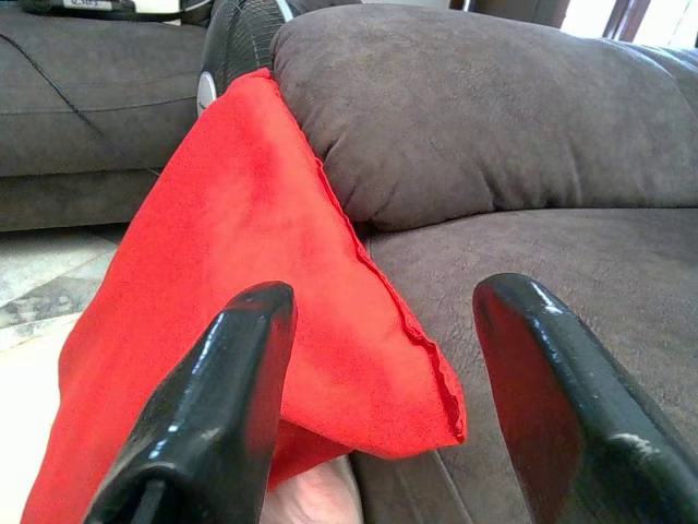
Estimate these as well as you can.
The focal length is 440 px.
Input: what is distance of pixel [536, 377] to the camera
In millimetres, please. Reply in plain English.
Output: The camera is separated from pixel [536, 377] by 72 millimetres.
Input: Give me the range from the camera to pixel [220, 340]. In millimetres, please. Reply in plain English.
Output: From the lens, pixel [220, 340] is about 71 millimetres away.
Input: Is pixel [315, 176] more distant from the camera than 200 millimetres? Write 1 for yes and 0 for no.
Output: 1
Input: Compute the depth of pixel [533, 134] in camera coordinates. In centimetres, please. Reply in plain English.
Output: From where the picture was taken, pixel [533, 134] is about 40.4 centimetres away.
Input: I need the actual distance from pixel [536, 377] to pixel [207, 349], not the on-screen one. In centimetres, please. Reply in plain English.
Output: Straight-line distance, pixel [536, 377] to pixel [207, 349]: 5.3 centimetres.
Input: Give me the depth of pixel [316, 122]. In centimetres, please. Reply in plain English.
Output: Measured from the camera, pixel [316, 122] is 36.9 centimetres away.
